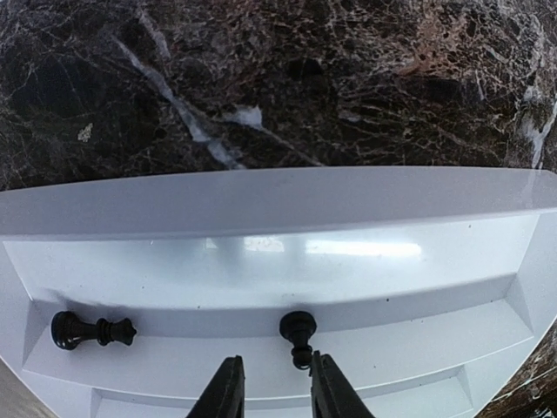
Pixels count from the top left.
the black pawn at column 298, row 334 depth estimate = 11.6 cm
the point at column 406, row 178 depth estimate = 8.9 cm
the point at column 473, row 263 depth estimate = 11.5 cm
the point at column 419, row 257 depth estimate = 11.0 cm
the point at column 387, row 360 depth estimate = 11.1 cm
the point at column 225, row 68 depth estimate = 7.8 cm
